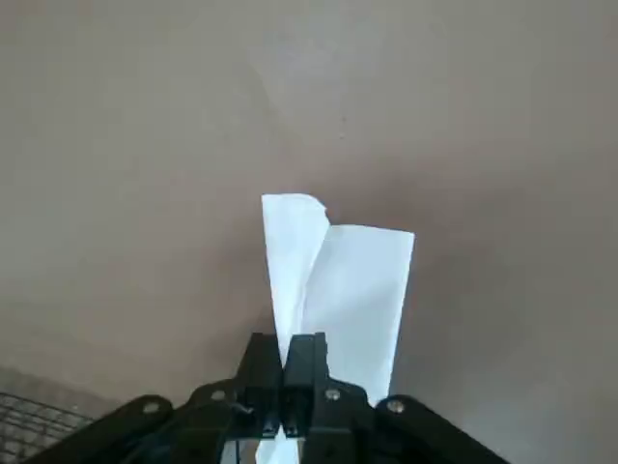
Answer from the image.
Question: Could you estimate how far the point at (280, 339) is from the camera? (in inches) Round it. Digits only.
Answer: 6

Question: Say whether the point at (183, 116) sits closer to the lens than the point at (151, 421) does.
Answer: No.

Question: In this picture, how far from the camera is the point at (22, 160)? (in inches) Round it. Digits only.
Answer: 8

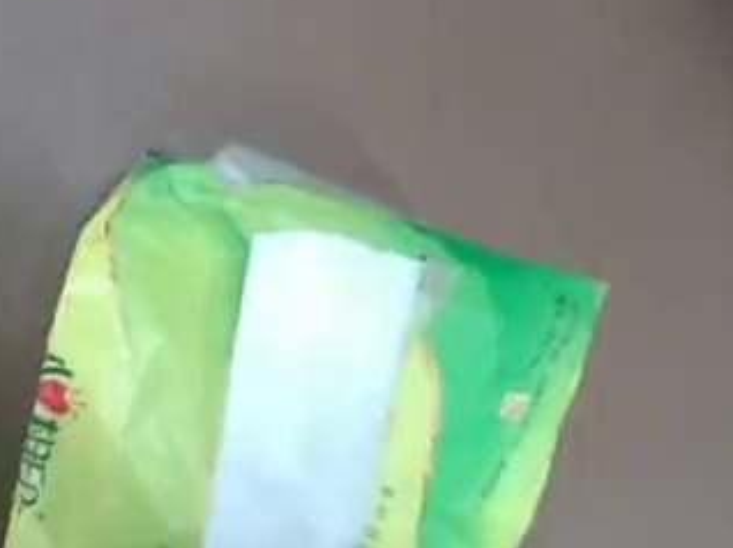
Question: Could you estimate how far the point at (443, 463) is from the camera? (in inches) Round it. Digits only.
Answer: 7

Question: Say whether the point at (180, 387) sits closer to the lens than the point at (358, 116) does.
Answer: Yes.

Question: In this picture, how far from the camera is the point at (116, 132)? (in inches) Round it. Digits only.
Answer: 8

